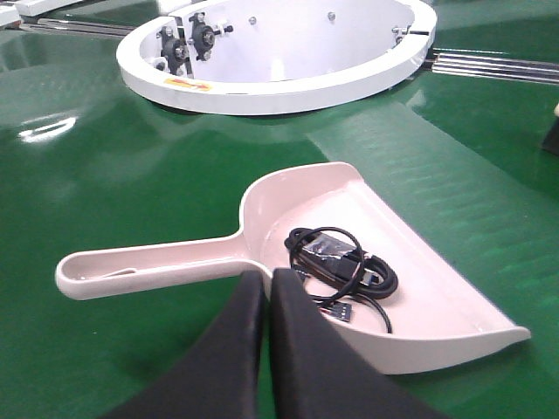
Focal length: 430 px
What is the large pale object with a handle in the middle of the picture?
A dustpan
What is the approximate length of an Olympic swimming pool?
50 metres
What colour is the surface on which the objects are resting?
The surface is green.
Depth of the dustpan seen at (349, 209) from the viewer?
43.3 cm
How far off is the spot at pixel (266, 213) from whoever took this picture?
39.9 cm
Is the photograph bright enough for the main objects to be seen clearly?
Yes, the scene is well lit and the main objects are clearly visible.
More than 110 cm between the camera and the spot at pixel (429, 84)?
No
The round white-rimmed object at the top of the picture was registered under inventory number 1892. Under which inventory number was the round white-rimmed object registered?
It was registered under inventory number 1892.
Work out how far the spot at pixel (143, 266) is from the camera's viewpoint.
28.5 cm
